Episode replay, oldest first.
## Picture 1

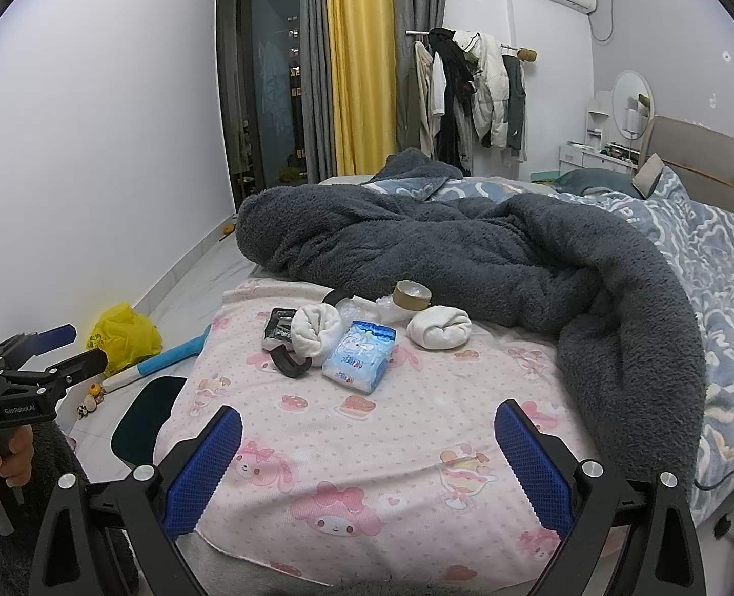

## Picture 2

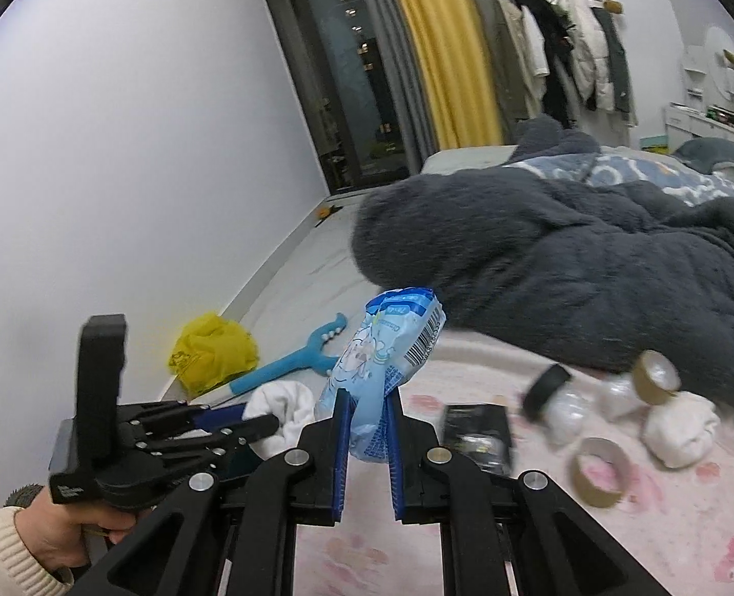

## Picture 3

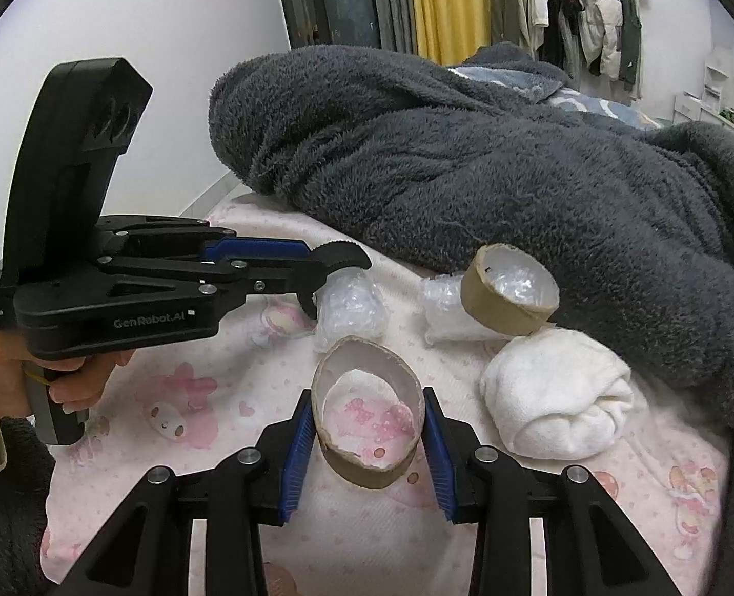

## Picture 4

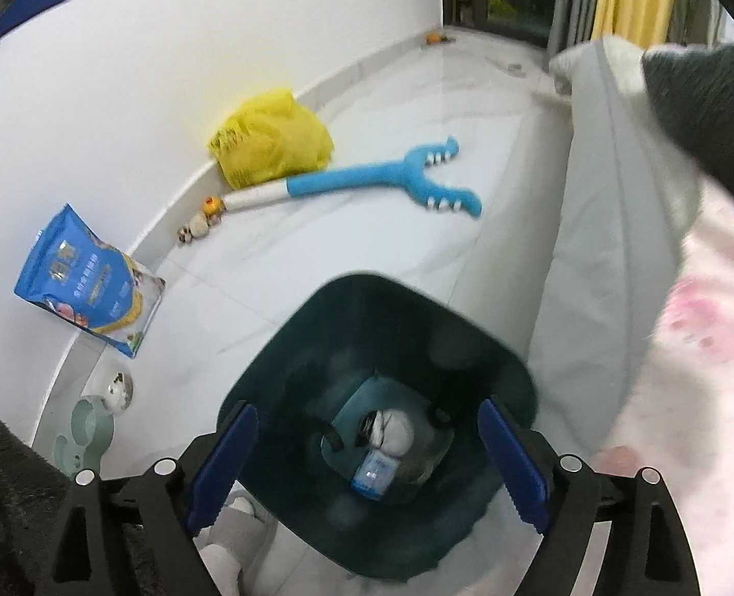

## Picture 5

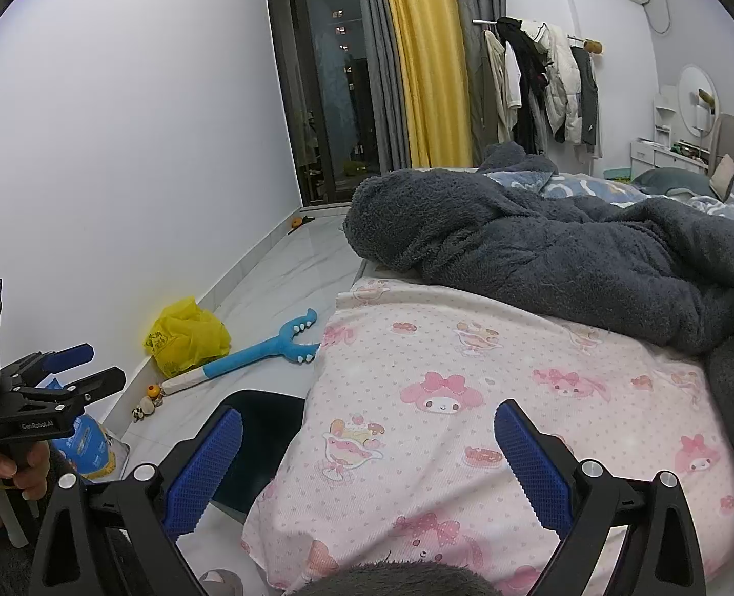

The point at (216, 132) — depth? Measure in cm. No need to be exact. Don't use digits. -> One hundred thirty-four centimetres.
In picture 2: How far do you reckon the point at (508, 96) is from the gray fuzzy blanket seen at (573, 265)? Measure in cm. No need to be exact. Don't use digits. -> One hundred sixty-six centimetres.
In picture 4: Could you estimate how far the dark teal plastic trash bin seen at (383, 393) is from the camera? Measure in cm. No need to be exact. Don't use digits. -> Fifty centimetres.
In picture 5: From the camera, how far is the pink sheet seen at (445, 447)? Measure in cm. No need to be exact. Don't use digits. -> Twenty-one centimetres.
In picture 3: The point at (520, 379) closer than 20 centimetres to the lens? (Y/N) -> Y.
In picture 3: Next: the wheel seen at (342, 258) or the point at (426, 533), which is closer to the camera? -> The point at (426, 533).
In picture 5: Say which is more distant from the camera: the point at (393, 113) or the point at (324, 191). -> The point at (324, 191).
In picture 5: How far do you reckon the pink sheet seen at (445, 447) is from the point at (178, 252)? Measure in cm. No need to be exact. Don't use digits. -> One hundred thirty-one centimetres.
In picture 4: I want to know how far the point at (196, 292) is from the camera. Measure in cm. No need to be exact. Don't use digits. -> Sixty-six centimetres.
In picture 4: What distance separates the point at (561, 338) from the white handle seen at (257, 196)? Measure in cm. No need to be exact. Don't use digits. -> Seventy-three centimetres.
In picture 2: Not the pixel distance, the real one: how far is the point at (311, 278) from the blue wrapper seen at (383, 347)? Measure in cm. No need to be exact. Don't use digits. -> One hundred forty-one centimetres.
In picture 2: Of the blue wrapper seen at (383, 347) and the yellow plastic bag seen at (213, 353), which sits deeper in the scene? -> The yellow plastic bag.
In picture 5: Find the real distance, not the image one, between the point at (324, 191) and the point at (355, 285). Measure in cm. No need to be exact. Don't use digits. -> Two hundred twenty-nine centimetres.
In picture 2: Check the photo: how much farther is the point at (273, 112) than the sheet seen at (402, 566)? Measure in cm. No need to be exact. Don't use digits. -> One hundred fifty-four centimetres.
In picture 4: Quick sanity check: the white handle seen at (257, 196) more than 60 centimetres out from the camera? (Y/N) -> Y.
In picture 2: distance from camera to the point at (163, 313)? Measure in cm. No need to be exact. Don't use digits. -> Ninety-eight centimetres.
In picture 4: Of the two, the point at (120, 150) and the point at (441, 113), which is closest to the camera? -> The point at (120, 150).
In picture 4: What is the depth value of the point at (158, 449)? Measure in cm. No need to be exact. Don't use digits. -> Forty-nine centimetres.
